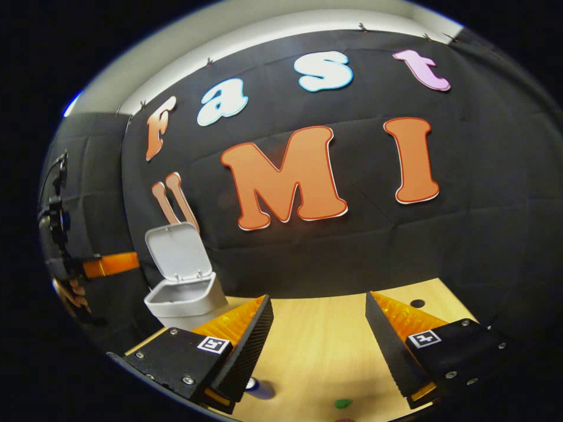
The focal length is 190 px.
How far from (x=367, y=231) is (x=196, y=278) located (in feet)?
1.710

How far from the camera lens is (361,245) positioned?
522 mm

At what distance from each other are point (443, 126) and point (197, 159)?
0.846 m

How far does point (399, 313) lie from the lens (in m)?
0.083

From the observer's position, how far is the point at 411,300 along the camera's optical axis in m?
0.422

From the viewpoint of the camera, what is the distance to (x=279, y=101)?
1.614 ft

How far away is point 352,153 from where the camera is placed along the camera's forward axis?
47.5 centimetres

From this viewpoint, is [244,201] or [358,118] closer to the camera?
[358,118]

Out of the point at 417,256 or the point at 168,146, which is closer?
the point at 417,256

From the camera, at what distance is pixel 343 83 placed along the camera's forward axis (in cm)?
43.3

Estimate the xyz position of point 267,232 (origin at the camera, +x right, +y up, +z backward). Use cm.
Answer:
(-4.6, -7.5, -58.2)

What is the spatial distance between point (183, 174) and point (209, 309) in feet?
1.713

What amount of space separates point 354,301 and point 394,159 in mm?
542

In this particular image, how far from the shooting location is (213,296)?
1.260 ft

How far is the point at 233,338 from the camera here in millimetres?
78

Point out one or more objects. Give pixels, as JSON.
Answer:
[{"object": "bin", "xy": [185, 298]}]

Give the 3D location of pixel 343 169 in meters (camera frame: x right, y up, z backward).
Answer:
(0.171, 0.135, -0.490)

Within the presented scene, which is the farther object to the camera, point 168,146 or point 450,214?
point 168,146
